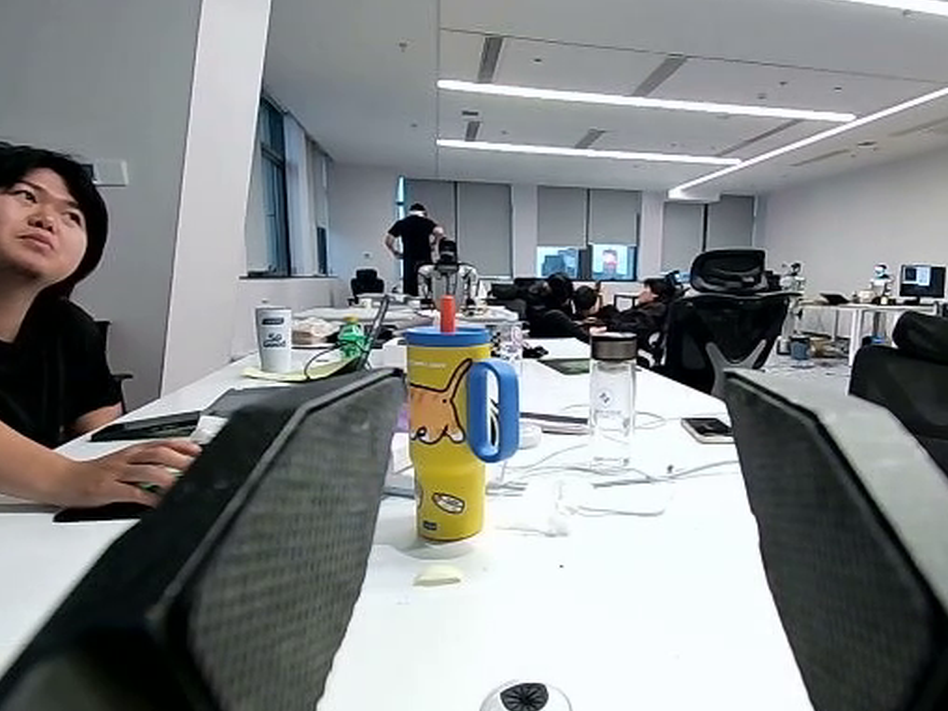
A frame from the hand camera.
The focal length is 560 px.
how long is the thing, the yellow cup @ (452, 446)
Answer: I make the yellow cup @ (452, 446) about 8 inches.
